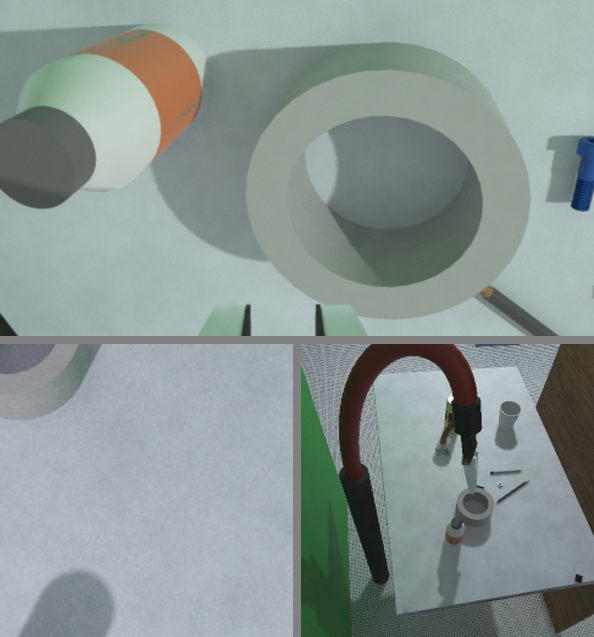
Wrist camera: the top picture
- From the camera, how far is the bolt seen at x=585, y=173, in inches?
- Around 9.3 in.
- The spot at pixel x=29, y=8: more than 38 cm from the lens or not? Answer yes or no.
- No.
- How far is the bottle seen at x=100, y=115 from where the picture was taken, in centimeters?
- Looks like 17.9 cm.
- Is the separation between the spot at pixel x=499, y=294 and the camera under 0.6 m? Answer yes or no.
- Yes.
